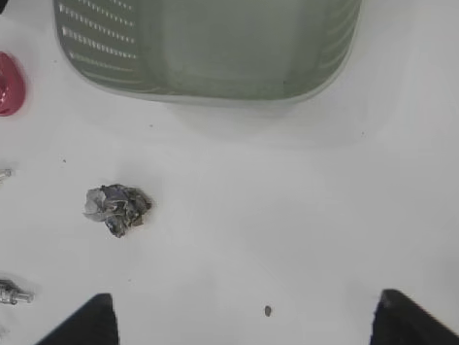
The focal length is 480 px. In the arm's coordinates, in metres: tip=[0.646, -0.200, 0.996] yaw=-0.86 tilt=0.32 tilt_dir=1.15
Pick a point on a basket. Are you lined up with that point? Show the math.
Basket: pixel (207, 40)
Where the gripper would land: (277, 200)
Gap right in the picture: about -0.048 m
Gap up in the picture: about 0.106 m
Picture right, in the arm's axes = (cos(yaw), sin(yaw)) = (cos(-0.86), sin(-0.86)) = (0.652, -0.758)
Picture up, in the arm's axes = (-sin(yaw), cos(yaw)) = (0.758, 0.652)
Move = gap right * picture right + gap up * picture up = -0.048 * (0.652, -0.758) + 0.106 * (0.758, 0.652) = (0.049, 0.105) m
New position = tip + move = (0.646, -0.200) + (0.049, 0.105) = (0.695, -0.095) m
Distance to move = sqrt(0.049^2 + 0.105^2) = 0.116 m
Lined up (within 0.02 m)? 0.116 >= 0.02, so no
